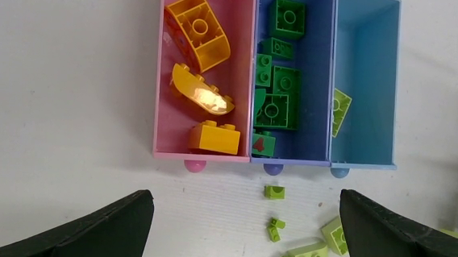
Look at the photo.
Do I correct left or right to get aligned with the containers located at (206, 156)? Reply in plain English. -> Easy: left.
